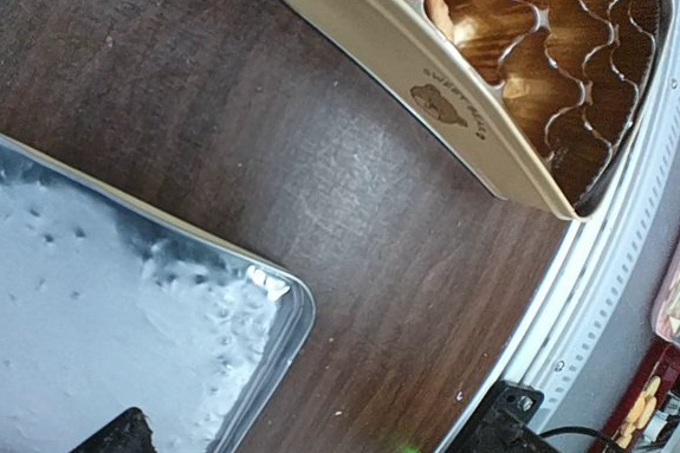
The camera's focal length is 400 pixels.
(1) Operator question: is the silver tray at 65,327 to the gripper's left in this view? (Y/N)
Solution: Y
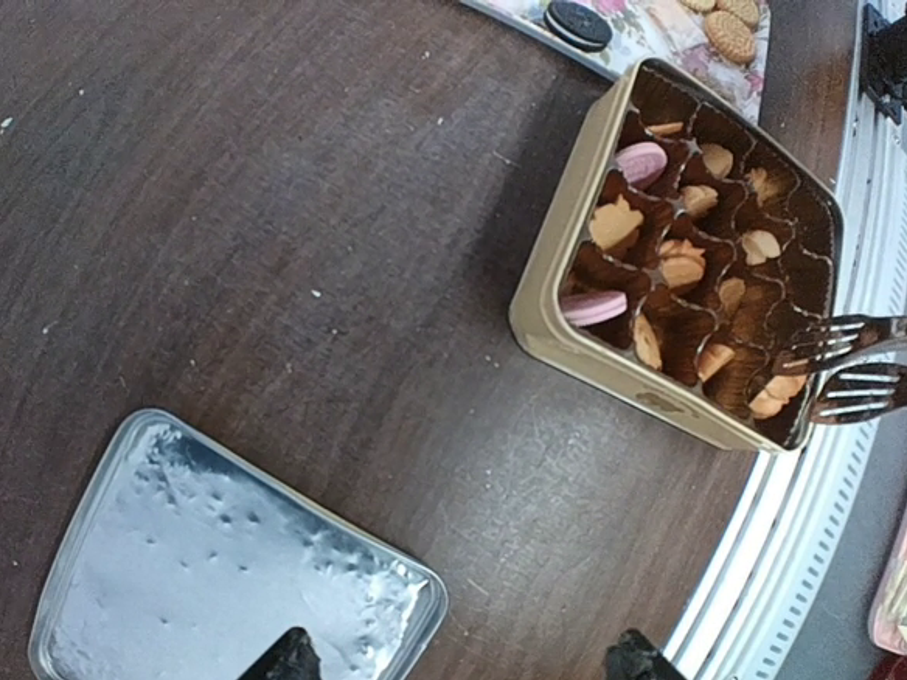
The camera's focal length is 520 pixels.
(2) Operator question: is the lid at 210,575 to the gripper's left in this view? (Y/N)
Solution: Y
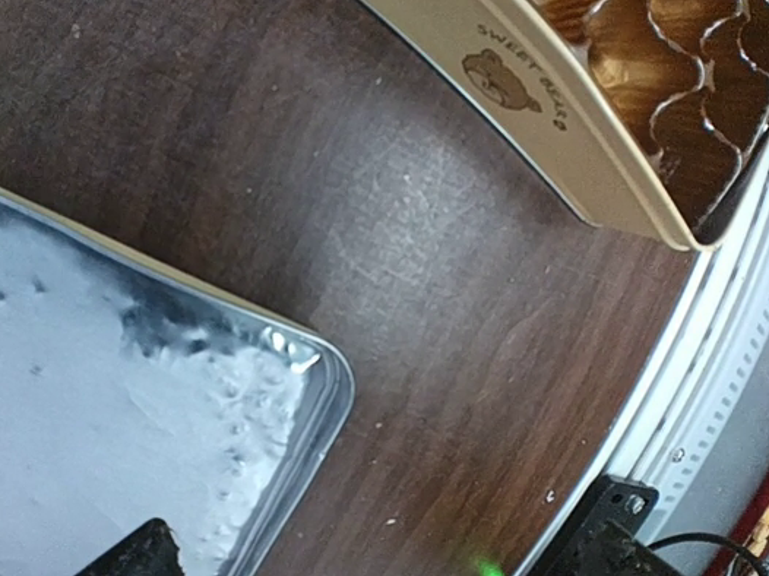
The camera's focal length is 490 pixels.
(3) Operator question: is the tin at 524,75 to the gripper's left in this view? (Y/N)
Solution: N
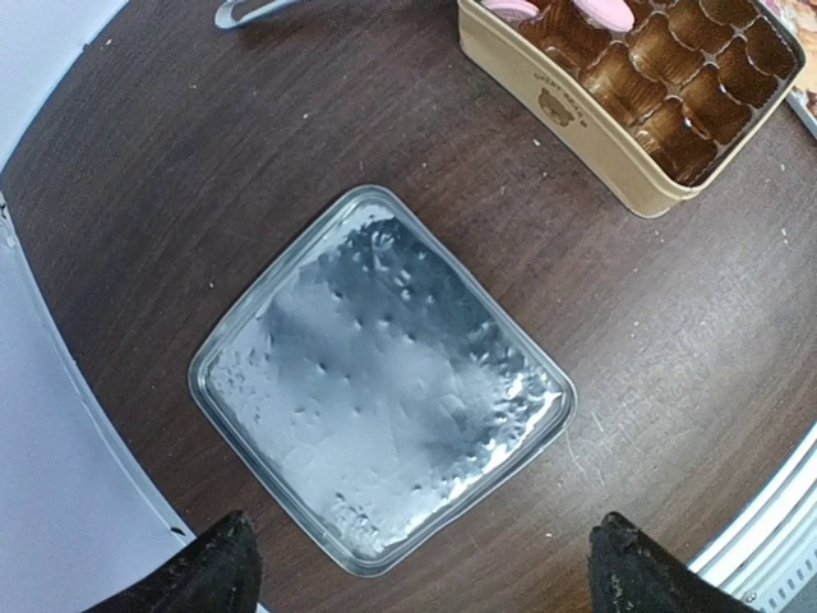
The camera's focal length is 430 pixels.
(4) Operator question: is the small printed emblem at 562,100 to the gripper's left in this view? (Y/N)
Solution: N
